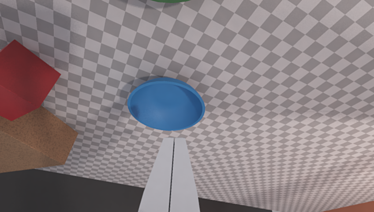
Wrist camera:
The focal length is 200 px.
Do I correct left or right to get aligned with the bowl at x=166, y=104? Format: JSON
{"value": "left"}
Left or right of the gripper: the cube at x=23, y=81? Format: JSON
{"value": "left"}
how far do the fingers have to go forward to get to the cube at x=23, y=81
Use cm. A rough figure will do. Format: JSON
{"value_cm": 6}
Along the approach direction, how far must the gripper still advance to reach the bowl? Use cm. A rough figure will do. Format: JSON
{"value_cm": 9}
